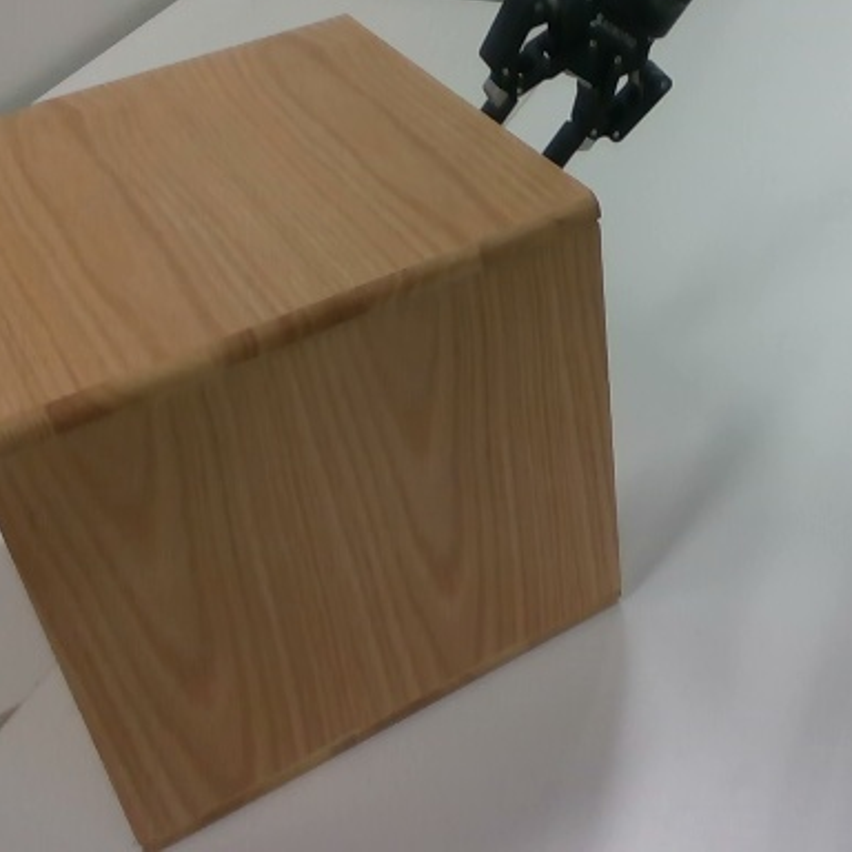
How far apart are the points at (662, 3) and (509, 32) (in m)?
0.099
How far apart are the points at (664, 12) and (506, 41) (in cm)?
10.3
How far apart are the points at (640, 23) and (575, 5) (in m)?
0.043
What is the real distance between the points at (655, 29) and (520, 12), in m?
0.089
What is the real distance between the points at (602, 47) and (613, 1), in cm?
4.5
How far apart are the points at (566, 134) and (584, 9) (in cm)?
10.3
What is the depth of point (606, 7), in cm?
86.5
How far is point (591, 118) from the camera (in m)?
0.930
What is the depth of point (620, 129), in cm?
94.4
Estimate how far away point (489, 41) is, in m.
0.879
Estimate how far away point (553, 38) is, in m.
0.883
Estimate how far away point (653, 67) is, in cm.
93.4
